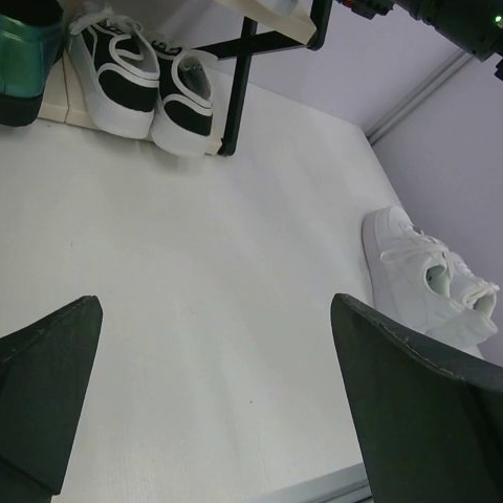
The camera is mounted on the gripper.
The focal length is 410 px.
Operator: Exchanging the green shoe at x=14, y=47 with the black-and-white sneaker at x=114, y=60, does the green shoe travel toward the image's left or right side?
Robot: Right
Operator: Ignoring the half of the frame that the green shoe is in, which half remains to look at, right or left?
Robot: Right
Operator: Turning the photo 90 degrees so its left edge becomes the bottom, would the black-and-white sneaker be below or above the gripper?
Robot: Below
